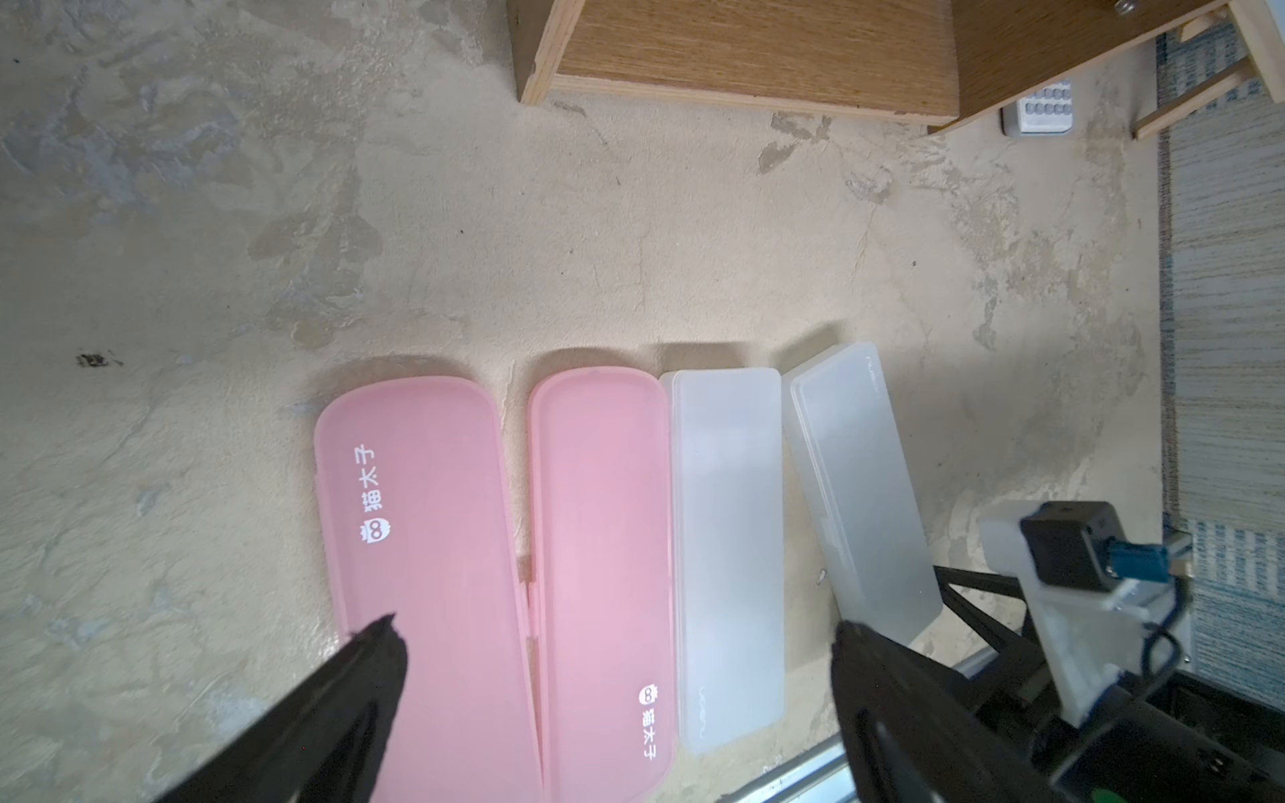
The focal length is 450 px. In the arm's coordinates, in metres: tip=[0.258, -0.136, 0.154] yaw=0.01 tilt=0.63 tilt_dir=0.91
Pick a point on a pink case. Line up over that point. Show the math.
Pink case: pixel (600, 411)
Going straight down, the gripper lands at: (515, 509)
Gap right in the image ≈ 0.041 m
Gap up in the image ≈ 0.043 m
Image right, in the arm's axes = (cos(yaw), sin(yaw)) = (cos(0.01), sin(0.01)) = (1.000, 0.010)
Image up, in the arm's axes = (-sin(yaw), cos(yaw)) = (-0.010, 1.000)
Move = gap right × image right + gap up × image up = 0.041 × (1.000, 0.010) + 0.043 × (-0.010, 1.000) = (0.041, 0.043) m
Target = tip + move = (0.258, -0.136) + (0.041, 0.043) = (0.299, -0.093) m
Length of the move = √(0.041² + 0.043²) = 0.059 m
Lined up before moving (within 0.02 m)? 0.059 ≥ 0.02, so no
